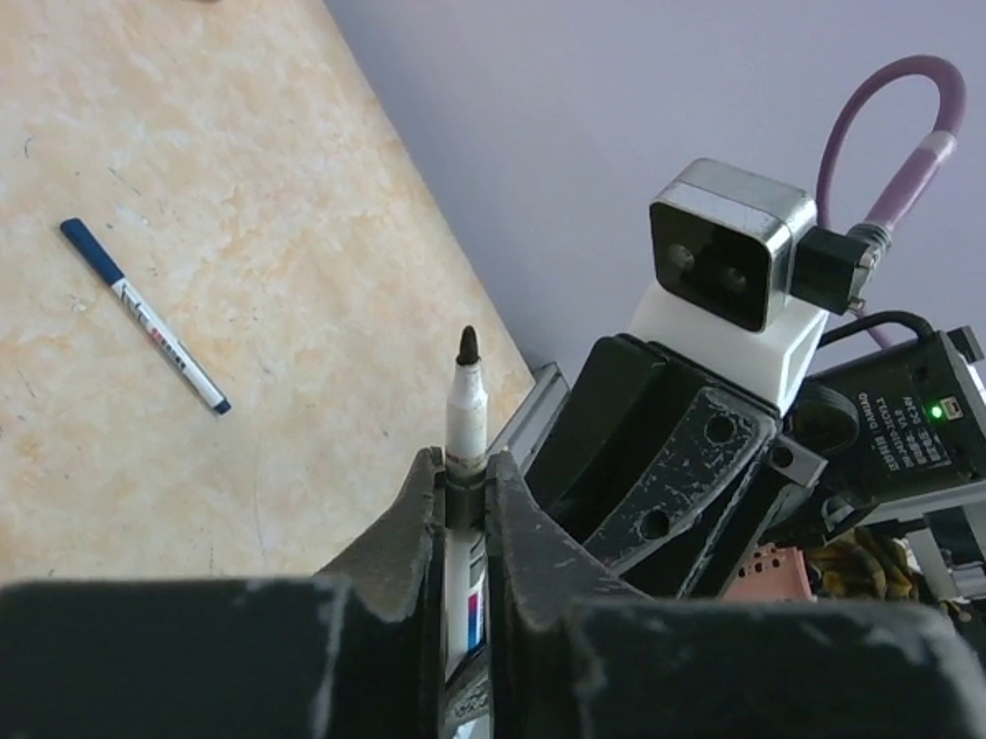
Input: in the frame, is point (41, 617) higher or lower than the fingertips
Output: Point (41, 617) is lower in the frame.
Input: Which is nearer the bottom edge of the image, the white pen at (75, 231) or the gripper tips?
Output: The gripper tips are closer to the bottom edge than the white pen at (75, 231).
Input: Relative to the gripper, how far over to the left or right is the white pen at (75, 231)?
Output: Best guess: 9.0 in to the left.
